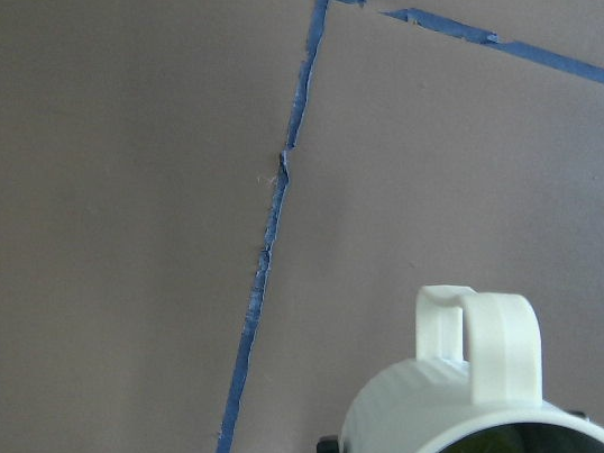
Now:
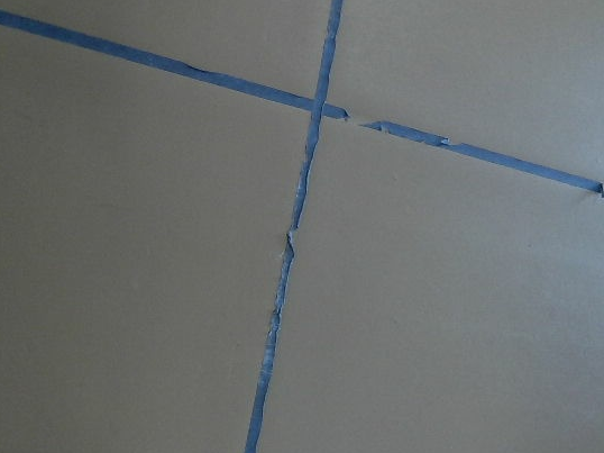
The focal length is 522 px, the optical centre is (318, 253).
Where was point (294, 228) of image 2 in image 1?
[290, 147]
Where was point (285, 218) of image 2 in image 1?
[278, 133]
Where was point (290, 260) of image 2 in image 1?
[283, 186]
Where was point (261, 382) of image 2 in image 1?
[246, 330]
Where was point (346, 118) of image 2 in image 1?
[361, 3]
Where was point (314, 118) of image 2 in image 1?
[319, 2]
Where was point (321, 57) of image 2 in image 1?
out of view
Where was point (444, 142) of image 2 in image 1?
[491, 38]
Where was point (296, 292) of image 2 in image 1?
[291, 226]
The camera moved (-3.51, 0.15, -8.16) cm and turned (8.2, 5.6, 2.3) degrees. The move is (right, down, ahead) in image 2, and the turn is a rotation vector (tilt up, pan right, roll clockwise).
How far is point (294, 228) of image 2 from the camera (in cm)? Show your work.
In image 1: (290, 147)
Lens distortion: small
Corrected for the turn = (290, 147) rotated by (-8.2, -5.6, -2.3) degrees = (237, 225)
Disparity in x = 237 - 294 = -57 px
Pixels from centre = 237 - 318 = -81 px
Depth = (focal length * move right - pixels from centre * move ahead) / disparity = (522 * (-3.51) - (-81) * (-8.16)) / (-57) = (-1832.22 - 660.96) / (-57) = -2493.18 / (-57) = 43.7 cm
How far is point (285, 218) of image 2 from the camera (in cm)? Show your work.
In image 1: (278, 133)
Lens distortion: small
Corrected for the turn = (278, 133) rotated by (-8.2, -5.6, -2.3) degrees = (224, 211)
Disparity in x = 224 - 285 = -61 px
Pixels from centre = 224 - 318 = -94 px
Depth = (focal length * move right - pixels from centre * move ahead) / disparity = (522 * (-3.51) - (-94) * (-8.16)) / (-61) = (-1832.22 - 767.04) / (-61) = -2599.26 / (-61) = 42.6 cm
